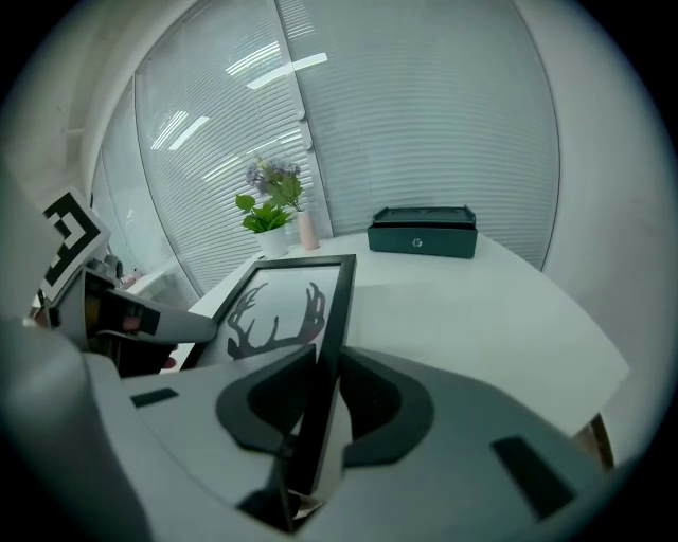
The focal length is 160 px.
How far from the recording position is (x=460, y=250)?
27.5cm

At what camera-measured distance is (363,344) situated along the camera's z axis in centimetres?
17.7

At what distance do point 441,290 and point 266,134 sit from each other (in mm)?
696

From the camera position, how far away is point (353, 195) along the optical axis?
51.9 cm

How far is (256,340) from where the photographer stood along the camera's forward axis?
13.2 cm

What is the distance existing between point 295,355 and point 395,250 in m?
0.32

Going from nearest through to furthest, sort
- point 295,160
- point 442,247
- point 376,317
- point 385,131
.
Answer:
point 376,317, point 442,247, point 385,131, point 295,160

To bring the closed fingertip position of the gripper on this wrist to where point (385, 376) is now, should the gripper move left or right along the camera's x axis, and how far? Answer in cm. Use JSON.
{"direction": "right", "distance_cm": 3.0}

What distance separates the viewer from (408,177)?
1.510 feet

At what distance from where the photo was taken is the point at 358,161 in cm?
46.2

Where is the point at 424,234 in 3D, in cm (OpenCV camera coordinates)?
(18.0, -7.2, 30.3)

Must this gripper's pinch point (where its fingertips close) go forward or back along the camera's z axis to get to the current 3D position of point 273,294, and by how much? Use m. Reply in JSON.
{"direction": "forward", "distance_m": 0.053}

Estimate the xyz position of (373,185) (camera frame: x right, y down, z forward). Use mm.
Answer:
(122, -281, 494)

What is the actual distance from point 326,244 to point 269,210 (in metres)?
0.21

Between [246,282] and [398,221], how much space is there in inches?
13.17

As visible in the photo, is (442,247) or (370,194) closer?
(442,247)

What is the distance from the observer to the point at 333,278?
0.16 metres

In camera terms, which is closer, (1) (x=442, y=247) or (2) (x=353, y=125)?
(1) (x=442, y=247)

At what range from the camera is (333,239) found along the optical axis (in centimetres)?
55.3

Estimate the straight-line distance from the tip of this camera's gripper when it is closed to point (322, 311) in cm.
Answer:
3.7

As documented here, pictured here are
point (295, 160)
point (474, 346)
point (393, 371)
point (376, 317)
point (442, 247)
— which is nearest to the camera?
point (393, 371)

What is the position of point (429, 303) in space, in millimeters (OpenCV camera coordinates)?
(132, 48, 207)

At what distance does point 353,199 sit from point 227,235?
608mm

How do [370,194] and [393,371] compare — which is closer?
[393,371]

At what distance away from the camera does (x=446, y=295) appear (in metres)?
0.21

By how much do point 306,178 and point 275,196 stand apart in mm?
167

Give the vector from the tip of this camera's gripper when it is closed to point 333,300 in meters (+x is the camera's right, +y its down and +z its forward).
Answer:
(0.004, -0.026, 0.034)
